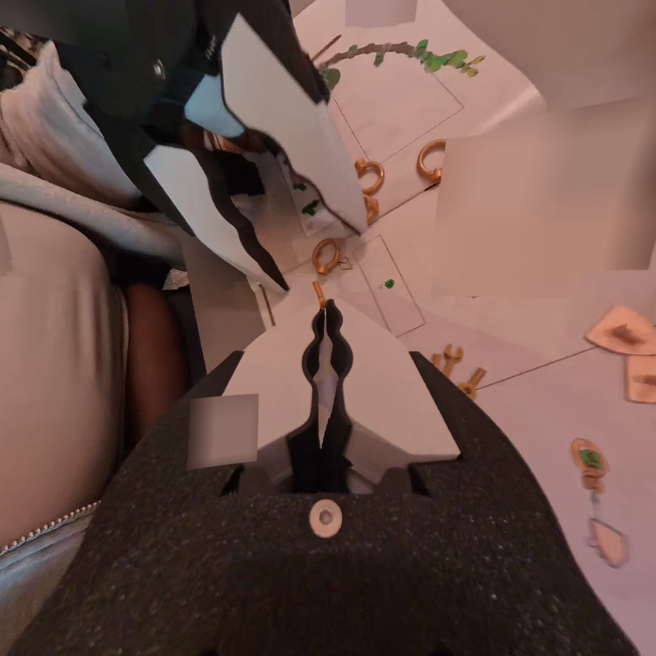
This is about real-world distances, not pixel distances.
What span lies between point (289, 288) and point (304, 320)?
0.062m

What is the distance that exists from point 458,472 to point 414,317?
0.275ft

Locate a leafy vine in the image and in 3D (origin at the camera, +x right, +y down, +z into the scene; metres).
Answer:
(435, 63), at (0.061, -0.150, 0.156)

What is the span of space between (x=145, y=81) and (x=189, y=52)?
0.075ft

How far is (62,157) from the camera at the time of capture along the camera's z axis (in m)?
0.230

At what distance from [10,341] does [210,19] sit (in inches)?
7.63

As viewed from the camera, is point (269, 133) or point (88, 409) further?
point (88, 409)

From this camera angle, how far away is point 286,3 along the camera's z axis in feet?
0.505

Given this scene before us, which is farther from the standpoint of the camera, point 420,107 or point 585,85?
point 420,107

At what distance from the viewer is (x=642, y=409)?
9.6cm

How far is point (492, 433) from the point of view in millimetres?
69

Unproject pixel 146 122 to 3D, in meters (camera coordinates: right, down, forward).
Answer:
(-0.083, -0.094, 0.126)

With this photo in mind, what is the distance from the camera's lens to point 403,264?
142 millimetres

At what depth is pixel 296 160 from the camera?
4.74 inches

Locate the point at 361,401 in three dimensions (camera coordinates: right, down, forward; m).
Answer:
(0.009, 0.020, 0.077)

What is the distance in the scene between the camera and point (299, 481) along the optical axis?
14.1 cm

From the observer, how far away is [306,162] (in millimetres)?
120

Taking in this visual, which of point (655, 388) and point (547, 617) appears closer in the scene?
point (547, 617)
